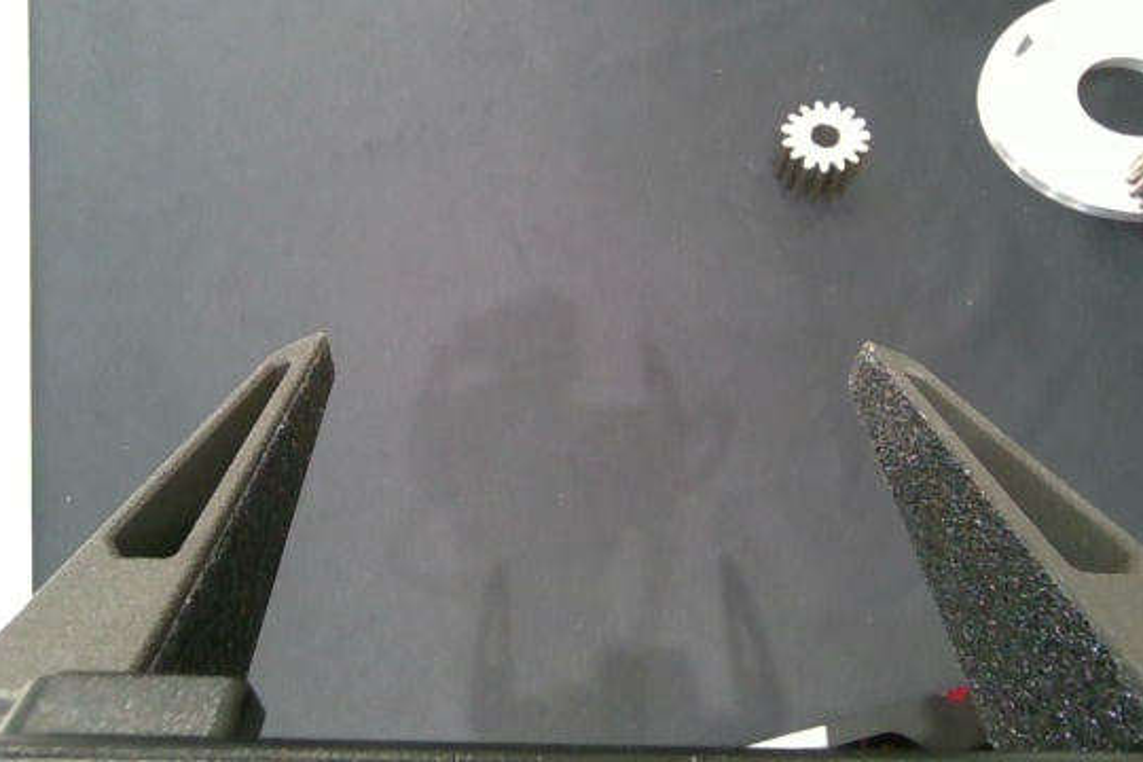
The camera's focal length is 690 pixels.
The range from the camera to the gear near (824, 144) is 35.3 cm.
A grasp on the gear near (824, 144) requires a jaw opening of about 3.8 cm.
